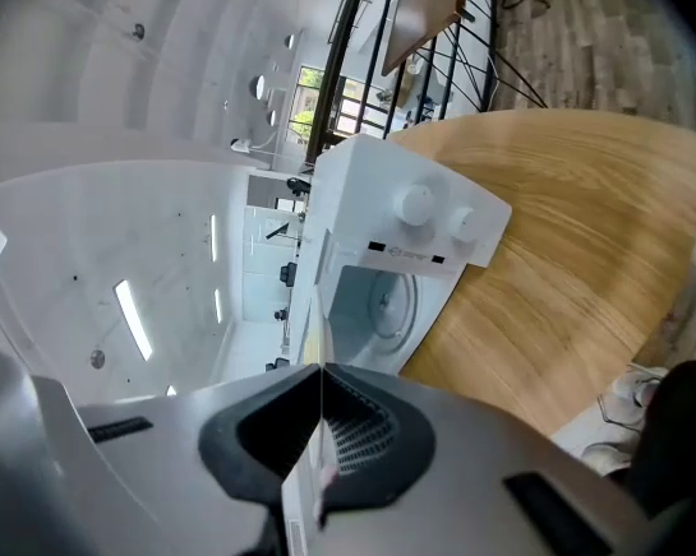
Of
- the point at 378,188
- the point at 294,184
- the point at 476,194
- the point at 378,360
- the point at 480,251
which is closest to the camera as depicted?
the point at 378,188

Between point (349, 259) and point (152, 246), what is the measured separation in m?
4.09

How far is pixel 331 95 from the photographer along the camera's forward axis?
0.77 m

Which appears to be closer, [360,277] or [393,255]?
[393,255]

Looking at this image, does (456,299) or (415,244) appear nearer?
(415,244)

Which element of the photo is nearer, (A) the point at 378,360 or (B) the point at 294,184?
(A) the point at 378,360

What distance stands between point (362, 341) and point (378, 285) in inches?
6.27

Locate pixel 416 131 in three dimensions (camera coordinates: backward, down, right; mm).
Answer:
(-458, -406, 203)

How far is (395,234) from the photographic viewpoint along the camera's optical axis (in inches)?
7.91

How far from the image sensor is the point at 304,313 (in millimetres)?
287

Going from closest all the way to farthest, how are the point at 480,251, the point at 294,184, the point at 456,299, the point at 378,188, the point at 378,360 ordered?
the point at 378,188 → the point at 480,251 → the point at 456,299 → the point at 378,360 → the point at 294,184

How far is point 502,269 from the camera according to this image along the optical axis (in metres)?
0.25

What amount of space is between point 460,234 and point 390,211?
0.09m

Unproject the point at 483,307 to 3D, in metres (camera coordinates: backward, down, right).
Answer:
(-0.276, 0.047, 0.213)

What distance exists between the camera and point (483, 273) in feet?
0.92

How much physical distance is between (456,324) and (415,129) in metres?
0.52

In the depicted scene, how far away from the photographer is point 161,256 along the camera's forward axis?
2.72 meters

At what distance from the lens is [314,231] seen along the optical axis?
11.05 inches

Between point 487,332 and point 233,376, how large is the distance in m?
6.12

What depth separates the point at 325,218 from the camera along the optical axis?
219 mm

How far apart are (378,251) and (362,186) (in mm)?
96

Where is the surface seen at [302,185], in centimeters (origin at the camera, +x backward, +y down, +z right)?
(-269.0, -140.3, -67.3)

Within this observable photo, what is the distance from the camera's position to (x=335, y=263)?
0.24m
